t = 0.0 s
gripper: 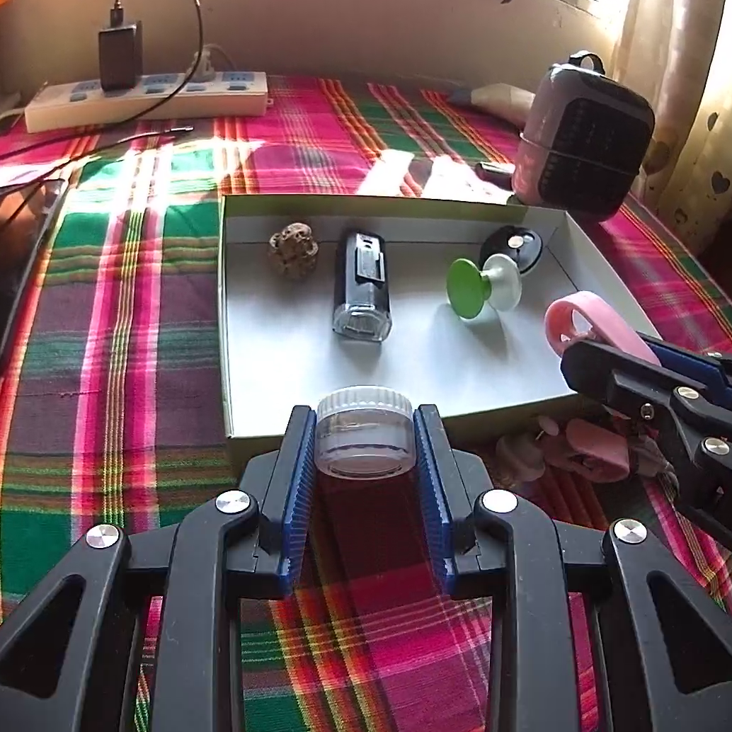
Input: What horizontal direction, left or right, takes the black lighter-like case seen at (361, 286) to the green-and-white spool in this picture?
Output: right
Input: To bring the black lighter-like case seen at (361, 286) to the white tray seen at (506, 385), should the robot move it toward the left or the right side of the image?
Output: right
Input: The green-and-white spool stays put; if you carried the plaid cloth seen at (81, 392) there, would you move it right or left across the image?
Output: right
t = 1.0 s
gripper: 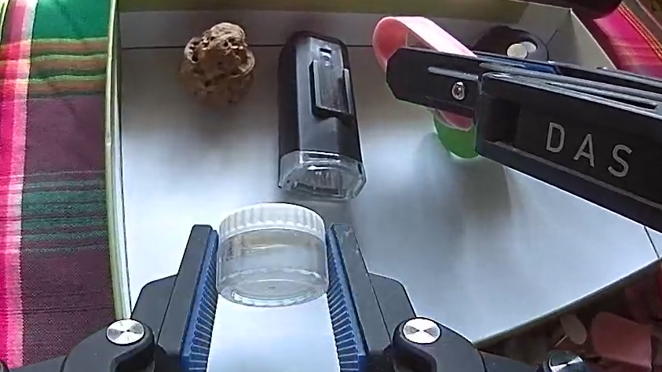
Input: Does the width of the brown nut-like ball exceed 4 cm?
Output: no
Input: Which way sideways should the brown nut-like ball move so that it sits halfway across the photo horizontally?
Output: right
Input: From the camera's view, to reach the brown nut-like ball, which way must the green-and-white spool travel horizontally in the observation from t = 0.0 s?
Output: left
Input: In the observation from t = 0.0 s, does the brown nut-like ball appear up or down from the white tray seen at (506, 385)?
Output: up
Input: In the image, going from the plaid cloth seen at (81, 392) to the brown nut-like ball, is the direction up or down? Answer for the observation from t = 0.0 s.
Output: up
